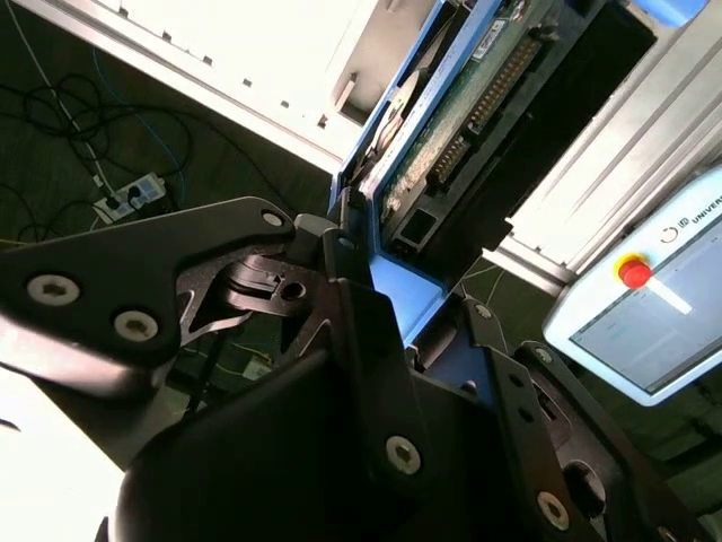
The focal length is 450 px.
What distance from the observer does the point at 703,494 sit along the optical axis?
204.9cm

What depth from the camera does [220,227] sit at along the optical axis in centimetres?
9.6

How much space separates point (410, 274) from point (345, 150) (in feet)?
1.14

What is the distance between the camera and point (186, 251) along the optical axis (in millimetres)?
85

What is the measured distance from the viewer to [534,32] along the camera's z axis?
106mm

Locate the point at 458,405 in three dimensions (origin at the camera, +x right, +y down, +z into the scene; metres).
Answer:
(0.020, 0.027, 0.089)

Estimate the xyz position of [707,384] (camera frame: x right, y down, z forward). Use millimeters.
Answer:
(1350, 449, 1711)

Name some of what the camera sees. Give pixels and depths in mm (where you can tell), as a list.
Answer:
- disk [474,102]: 115 mm
- blue rail [389,288]

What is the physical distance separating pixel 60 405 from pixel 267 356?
1671 millimetres

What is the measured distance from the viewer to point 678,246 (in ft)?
1.52

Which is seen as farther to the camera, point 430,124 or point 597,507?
point 430,124

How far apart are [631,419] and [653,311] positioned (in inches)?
64.24

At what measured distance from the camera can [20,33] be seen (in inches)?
45.25

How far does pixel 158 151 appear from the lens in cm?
129.7

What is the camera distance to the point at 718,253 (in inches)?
18.60

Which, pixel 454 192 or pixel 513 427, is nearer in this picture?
pixel 513 427

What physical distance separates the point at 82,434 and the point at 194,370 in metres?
1.78
